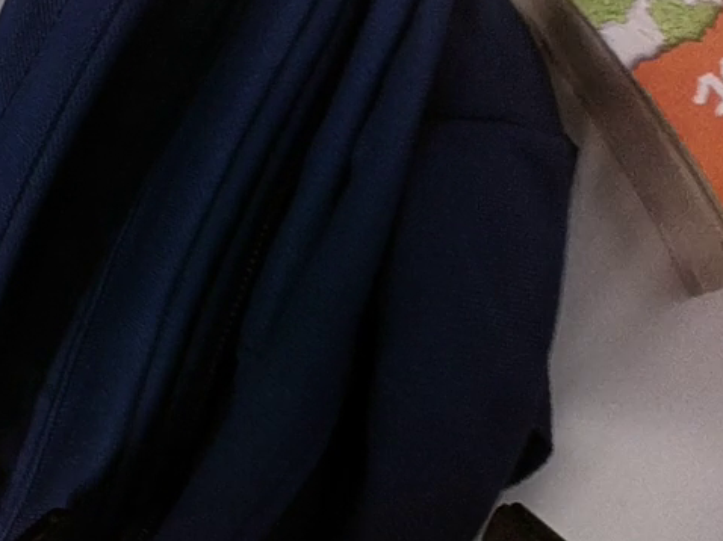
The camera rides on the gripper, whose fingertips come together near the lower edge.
**Determine how far the end effector tips are from the book at (699, 40).
A) 66 mm
B) 143 mm**
B

**I need to center on the bag at (198, 253). Shift left or right?
A) right
B) left**
B

**How much farther forward along the approach axis is the bag at (198, 253) than the fingertips?
A) 48 mm
B) 152 mm
C) 27 mm
D) 85 mm**
C

